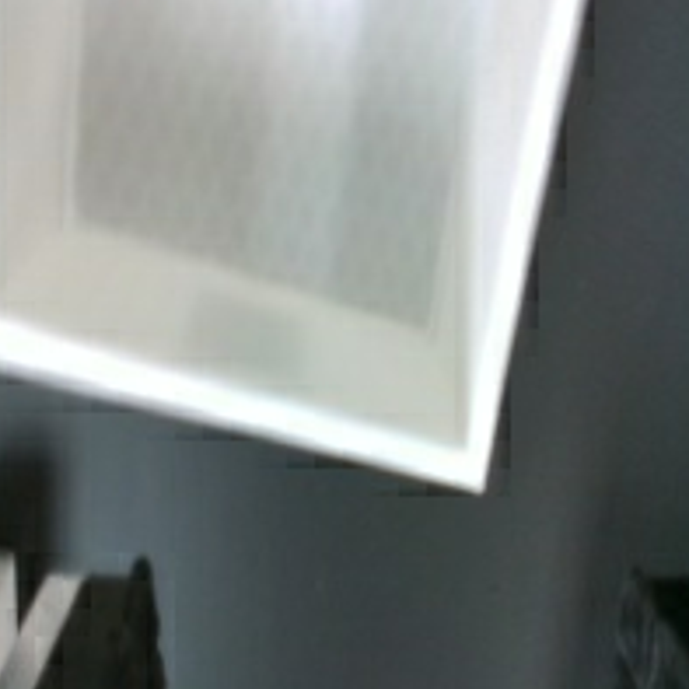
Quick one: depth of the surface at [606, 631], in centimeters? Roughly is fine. 18 centimeters
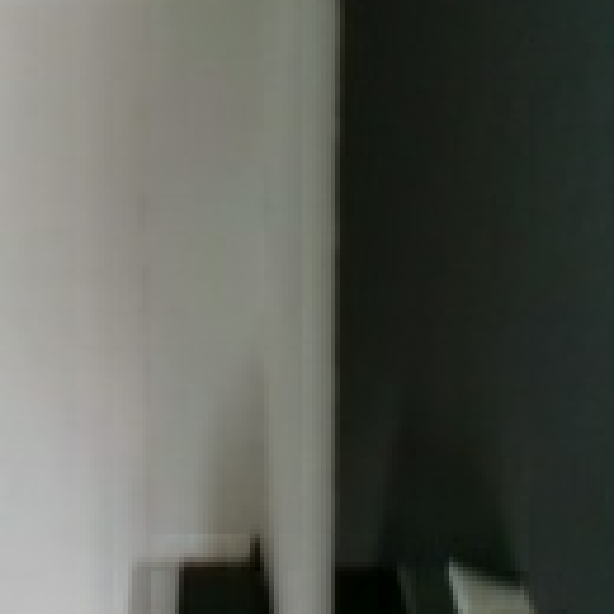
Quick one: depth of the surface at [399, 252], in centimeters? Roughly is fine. 19 centimeters
